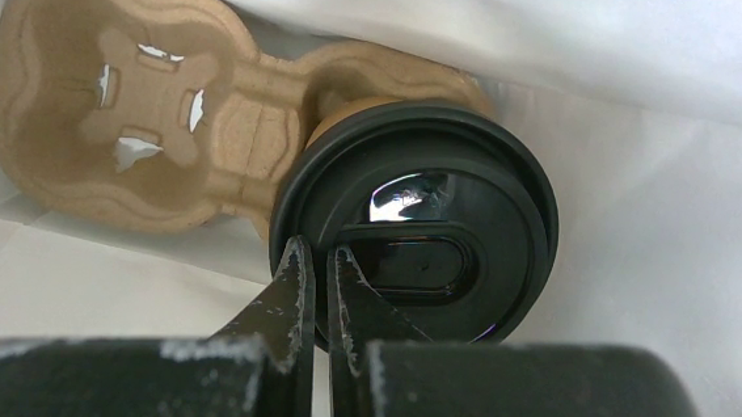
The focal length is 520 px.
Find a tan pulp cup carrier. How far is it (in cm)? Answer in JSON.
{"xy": [114, 51], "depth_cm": 23.6}
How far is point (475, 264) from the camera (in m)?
0.144
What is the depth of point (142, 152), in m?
0.250
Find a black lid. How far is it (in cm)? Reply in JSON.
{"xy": [441, 199], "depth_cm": 13.7}
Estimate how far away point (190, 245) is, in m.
0.236
